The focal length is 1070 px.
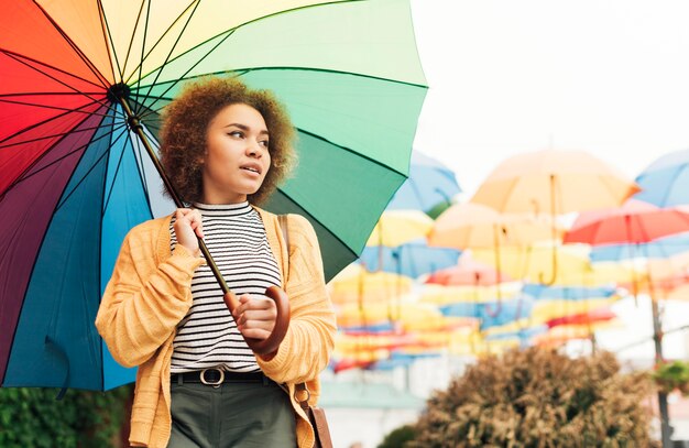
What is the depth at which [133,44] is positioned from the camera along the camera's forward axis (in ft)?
11.5

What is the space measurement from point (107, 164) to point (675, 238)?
12008 mm

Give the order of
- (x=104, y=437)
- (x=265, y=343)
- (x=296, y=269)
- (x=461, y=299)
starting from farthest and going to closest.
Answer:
(x=461, y=299)
(x=104, y=437)
(x=296, y=269)
(x=265, y=343)

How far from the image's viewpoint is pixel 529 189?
39.4 feet

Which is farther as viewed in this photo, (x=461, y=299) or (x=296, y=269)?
(x=461, y=299)

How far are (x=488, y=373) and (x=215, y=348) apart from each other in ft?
19.4

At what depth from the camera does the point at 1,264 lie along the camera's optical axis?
3922mm

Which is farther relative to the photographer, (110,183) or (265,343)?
(110,183)

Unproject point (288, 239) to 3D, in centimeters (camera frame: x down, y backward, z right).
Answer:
(5, -325, -17)

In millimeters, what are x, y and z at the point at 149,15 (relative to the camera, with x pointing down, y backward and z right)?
(-686, -3516, -645)

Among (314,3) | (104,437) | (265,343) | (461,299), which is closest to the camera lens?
(265,343)

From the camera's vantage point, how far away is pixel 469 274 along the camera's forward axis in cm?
1872

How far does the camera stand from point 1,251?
12.8 ft

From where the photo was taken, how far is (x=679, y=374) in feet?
36.6

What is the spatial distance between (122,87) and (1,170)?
1.95ft

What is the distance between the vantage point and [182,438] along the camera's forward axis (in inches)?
115

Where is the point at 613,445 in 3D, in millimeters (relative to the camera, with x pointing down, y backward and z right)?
(1674, -8062, 2037)

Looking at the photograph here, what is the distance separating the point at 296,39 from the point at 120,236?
0.97m

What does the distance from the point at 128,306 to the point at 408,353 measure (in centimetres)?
2459

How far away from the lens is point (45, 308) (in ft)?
13.0

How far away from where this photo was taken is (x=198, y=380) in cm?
296

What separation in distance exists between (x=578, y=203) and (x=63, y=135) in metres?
8.95

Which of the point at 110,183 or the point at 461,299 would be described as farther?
the point at 461,299
